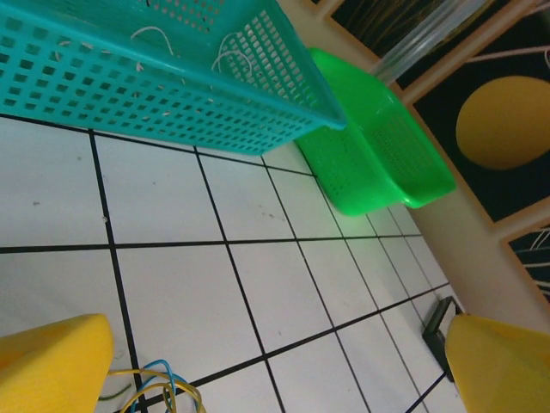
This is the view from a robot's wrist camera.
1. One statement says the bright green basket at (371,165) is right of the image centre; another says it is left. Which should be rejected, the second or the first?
The second.
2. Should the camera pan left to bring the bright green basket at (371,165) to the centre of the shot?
No.
